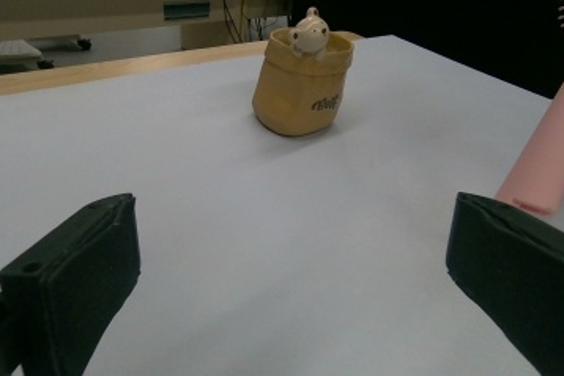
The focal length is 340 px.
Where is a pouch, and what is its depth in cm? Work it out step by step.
Position in the image: (304, 85)
Endpoints: (263, 62), (344, 83)
Size in the image = sqrt((344 - 263)^2 + (83 - 62)^2) = 84 px
Real size ≈ 7.4 cm
Distance from the camera = focal length * real size / size in the image = 340 * 7.4 / 84 = 30.0 cm
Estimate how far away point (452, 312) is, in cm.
19.4
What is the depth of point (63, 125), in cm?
29.2
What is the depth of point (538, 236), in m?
0.068
